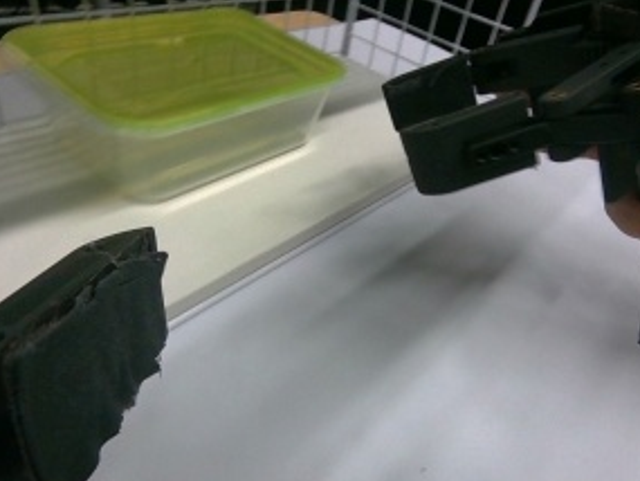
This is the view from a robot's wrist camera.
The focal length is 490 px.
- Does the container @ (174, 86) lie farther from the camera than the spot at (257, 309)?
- Yes
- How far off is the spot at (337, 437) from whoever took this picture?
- About 7.1 inches
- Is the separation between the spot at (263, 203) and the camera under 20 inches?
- Yes
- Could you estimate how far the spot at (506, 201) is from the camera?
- About 13.0 inches
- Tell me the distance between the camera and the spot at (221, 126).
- About 9.3 inches
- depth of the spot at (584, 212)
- About 13.2 inches
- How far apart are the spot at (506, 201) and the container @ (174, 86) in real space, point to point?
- About 9.0 inches
